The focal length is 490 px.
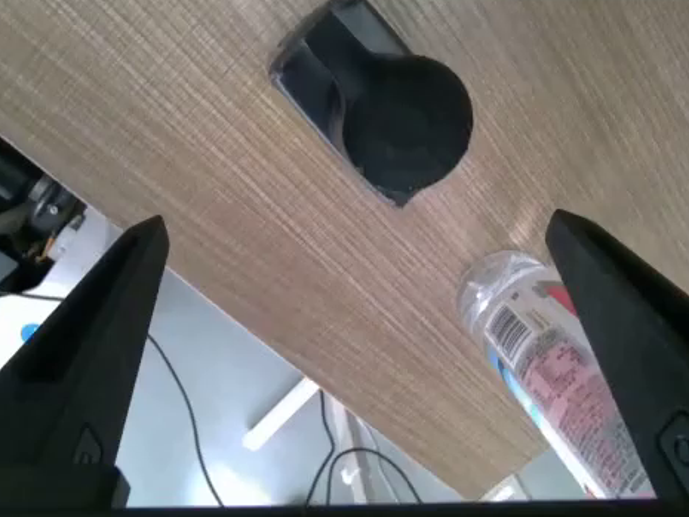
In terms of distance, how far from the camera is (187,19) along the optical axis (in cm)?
20.6

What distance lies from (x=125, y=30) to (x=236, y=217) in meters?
0.096

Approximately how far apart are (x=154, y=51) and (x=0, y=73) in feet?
0.219

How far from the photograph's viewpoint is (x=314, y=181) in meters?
0.243

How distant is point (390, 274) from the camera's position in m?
0.269

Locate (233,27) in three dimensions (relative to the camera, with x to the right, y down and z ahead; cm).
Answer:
(-4.9, -10.2, 21.0)

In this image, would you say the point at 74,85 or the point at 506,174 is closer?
the point at 74,85

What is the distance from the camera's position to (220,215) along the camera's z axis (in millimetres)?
240

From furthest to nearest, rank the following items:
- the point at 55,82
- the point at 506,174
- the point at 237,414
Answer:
1. the point at 237,414
2. the point at 506,174
3. the point at 55,82

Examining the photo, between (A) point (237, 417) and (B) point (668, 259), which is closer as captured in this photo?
(B) point (668, 259)

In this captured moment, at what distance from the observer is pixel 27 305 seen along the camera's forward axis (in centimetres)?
72.5

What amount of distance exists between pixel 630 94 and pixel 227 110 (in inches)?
7.99

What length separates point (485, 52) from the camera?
23.3 centimetres

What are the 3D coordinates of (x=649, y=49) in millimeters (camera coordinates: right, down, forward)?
(150, -103, 247)

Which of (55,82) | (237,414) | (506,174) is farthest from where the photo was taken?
(237,414)

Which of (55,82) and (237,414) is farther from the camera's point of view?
(237,414)

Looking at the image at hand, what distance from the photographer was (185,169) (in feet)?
0.752

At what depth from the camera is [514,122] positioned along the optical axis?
249 mm

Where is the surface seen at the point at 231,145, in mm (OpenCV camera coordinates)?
(-54, -54, 229)

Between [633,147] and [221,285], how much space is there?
0.231 m

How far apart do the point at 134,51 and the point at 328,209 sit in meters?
0.115

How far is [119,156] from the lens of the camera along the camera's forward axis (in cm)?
22.1

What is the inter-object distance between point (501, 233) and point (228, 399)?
1.038 meters
